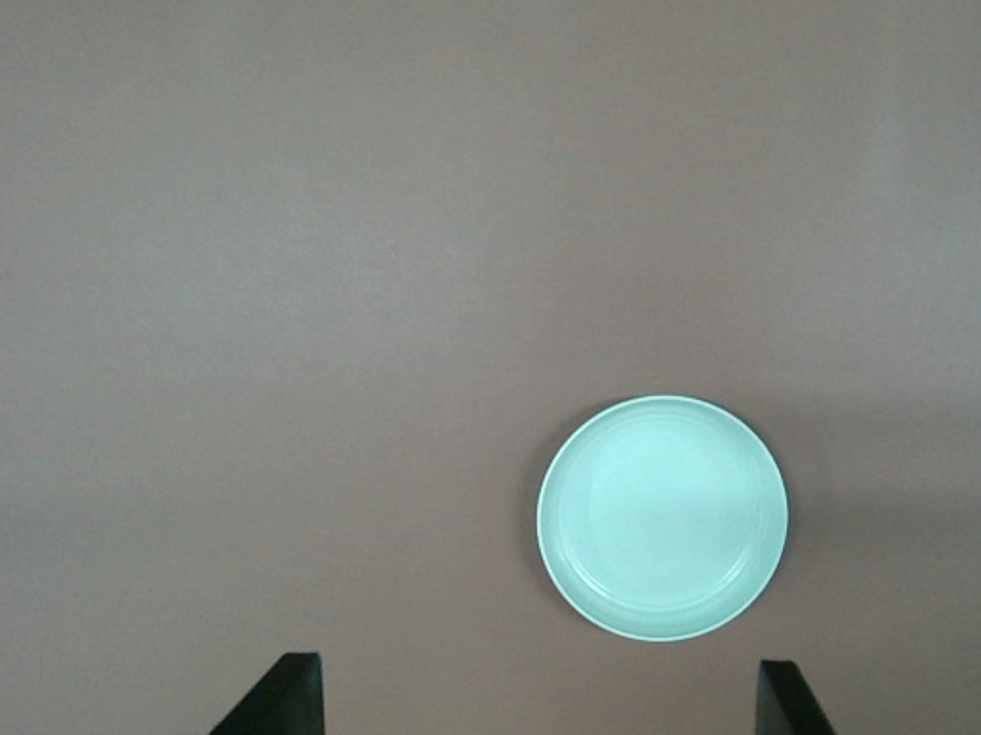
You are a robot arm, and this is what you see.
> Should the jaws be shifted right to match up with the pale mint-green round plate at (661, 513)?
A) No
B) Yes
B) Yes
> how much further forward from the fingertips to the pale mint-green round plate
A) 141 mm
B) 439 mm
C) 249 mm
B) 439 mm
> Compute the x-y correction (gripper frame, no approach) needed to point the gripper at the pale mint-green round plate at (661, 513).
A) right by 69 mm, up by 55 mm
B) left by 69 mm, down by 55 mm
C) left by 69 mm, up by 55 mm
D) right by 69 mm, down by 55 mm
D) right by 69 mm, down by 55 mm
